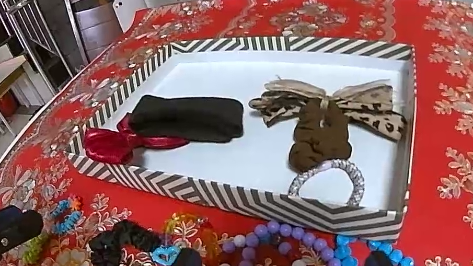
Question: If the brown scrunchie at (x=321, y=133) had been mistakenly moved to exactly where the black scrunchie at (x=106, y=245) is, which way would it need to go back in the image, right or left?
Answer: Right

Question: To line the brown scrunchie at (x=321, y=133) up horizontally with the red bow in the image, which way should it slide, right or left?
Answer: Left

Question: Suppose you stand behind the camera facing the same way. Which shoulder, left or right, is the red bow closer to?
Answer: Left

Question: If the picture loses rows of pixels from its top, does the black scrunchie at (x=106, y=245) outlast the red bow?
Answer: Yes

